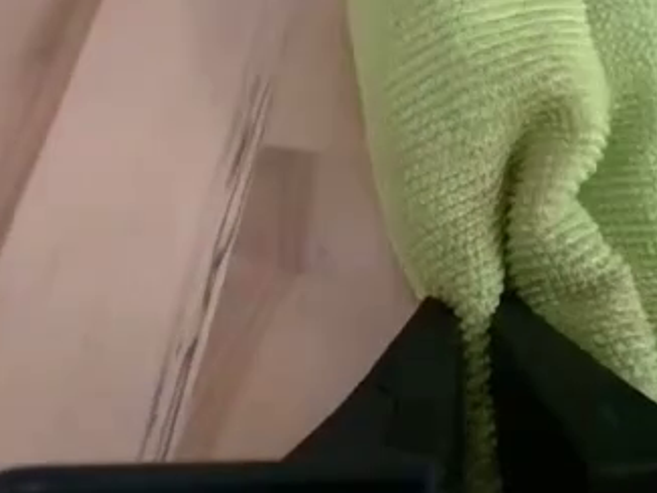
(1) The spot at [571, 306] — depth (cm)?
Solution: About 9.5 cm from the camera.
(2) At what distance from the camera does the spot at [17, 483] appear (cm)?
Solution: Approximately 3.8 cm.
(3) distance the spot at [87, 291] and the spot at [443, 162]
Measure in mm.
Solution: Around 58 mm.
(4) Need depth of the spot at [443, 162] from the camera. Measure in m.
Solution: Roughly 0.099 m from the viewpoint.
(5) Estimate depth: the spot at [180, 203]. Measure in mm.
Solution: Maybe 107 mm.
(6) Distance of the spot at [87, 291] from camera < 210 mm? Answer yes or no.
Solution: Yes
